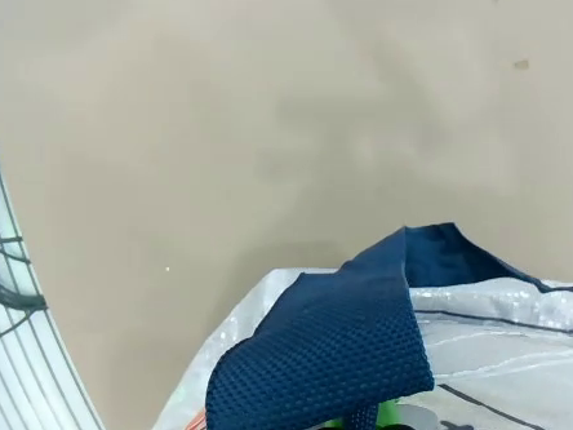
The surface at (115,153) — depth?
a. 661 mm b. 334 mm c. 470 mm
b
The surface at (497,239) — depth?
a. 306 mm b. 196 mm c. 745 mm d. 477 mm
a
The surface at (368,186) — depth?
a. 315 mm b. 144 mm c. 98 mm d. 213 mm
a
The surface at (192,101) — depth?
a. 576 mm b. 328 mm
b
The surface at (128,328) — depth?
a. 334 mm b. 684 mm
a
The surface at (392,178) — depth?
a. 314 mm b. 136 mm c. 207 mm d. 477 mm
a
